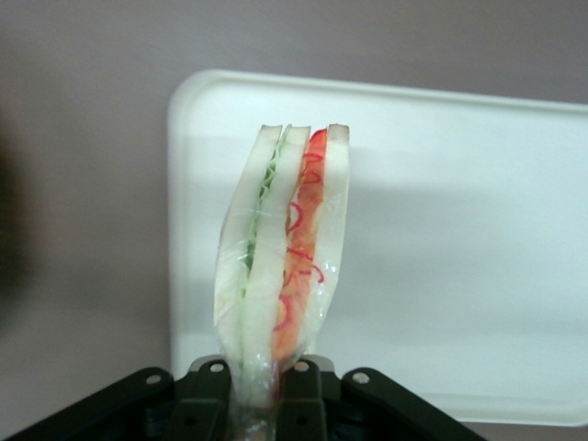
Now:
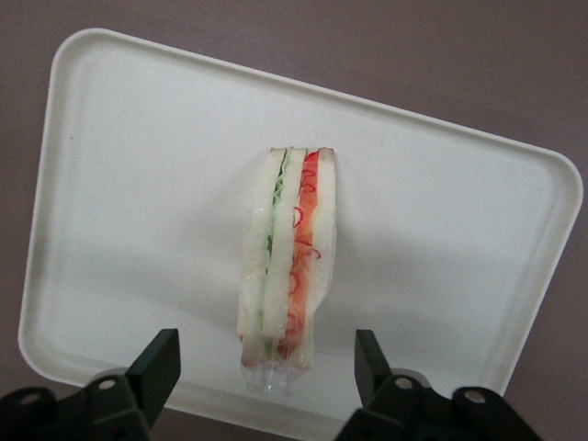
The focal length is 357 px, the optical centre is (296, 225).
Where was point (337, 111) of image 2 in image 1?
[452, 109]
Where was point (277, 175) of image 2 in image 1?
moved
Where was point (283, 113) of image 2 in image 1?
[399, 120]
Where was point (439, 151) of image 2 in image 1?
[556, 131]
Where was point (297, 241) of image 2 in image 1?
moved
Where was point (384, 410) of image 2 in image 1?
on the gripper
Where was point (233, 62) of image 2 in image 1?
[344, 78]
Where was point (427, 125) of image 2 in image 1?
[543, 107]
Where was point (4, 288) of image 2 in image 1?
[145, 333]
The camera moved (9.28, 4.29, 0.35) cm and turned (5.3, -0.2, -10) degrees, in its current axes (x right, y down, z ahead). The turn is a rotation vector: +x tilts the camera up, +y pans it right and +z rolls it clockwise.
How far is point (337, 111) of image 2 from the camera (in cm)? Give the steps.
Match in image 1: (452, 109)
Lens distortion: small
With the camera's turn undone = (452, 109) rotated by (-5.3, 0.2, 10) degrees = (465, 172)
Parallax in x = 465 − 337 = 128 px
Pixels from centre = 465 − 296 = 169 px
Depth = (focal length × move right − pixels from centre × move ahead) ÷ parallax = (357 × 9.28 − 169 × 0.35) ÷ 128 = (3312.96 − 59.15) ÷ 128 = 3253.81 ÷ 128 = 25.4 cm
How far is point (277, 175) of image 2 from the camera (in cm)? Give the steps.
Match in image 1: it moved, so can't triangulate
Depth ≈ 22.2 cm
